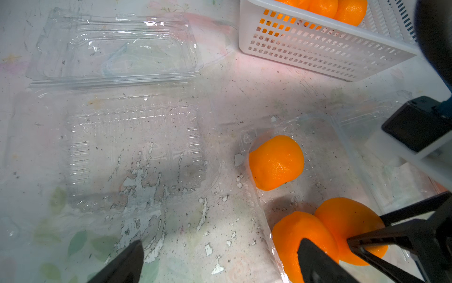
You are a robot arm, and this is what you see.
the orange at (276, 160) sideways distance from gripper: Right 67 mm
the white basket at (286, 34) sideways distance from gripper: Right 110 mm
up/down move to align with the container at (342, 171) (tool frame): Down 68 mm
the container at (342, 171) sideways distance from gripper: Right 215 mm
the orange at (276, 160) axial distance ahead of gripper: 102 mm
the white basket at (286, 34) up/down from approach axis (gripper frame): Up 130 mm
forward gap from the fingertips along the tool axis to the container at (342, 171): 171 mm
